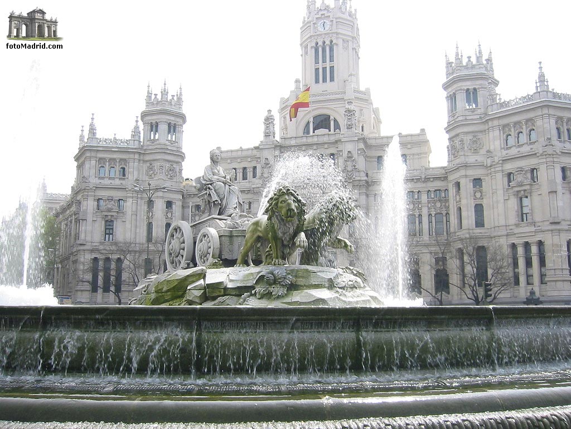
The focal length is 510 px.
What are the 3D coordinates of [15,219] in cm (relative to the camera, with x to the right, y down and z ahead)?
(-2996, 59, 5709)

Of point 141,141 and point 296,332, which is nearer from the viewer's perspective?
point 296,332

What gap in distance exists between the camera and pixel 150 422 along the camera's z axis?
5.20 m

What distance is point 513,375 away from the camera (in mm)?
7777

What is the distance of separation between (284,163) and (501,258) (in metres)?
25.3

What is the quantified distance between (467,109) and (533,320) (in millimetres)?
54553

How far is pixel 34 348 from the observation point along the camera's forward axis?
713 cm

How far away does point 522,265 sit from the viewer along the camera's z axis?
52.2 m

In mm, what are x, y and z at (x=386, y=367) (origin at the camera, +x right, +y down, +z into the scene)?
(1480, 2250, 7570)

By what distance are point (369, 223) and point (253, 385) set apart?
53.9 metres

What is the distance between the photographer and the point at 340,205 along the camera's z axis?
37.0 ft

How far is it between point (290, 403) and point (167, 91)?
69.3 m

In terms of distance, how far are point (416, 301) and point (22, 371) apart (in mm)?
21476

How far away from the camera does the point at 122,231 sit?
65438 millimetres

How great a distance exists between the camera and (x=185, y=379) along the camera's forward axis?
7141 mm

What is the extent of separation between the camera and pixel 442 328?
7.82 meters

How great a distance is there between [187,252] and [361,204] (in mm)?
50071

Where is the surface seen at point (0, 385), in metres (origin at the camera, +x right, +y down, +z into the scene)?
(-3.62, 2.16, 6.54)

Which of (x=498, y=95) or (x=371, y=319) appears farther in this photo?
(x=498, y=95)

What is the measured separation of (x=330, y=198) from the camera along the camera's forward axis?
11195 millimetres

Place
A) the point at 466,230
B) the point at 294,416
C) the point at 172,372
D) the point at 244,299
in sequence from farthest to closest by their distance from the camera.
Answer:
the point at 466,230
the point at 244,299
the point at 172,372
the point at 294,416

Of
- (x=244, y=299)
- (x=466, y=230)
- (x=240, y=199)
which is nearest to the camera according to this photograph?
(x=244, y=299)

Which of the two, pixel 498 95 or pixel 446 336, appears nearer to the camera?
pixel 446 336
